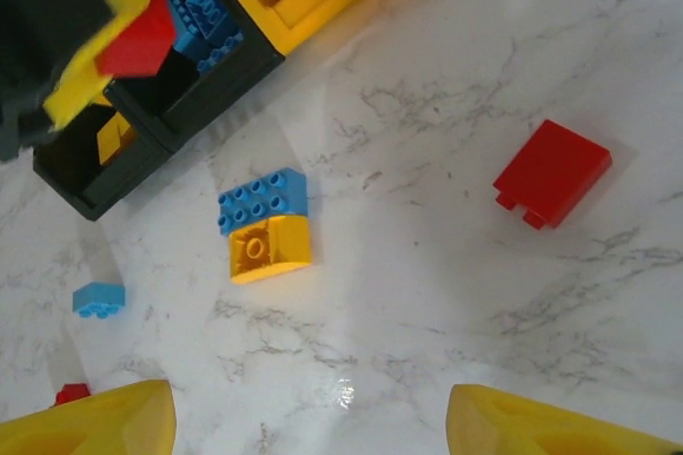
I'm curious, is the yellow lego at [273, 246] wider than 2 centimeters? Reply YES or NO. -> YES.
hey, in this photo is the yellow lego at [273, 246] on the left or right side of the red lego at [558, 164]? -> Left.
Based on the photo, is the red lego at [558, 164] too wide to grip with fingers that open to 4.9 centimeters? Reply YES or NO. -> NO.
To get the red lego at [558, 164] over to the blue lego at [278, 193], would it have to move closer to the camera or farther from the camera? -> Farther.
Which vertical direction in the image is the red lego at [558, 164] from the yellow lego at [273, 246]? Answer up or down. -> Up.
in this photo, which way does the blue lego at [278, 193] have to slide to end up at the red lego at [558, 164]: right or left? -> Right.
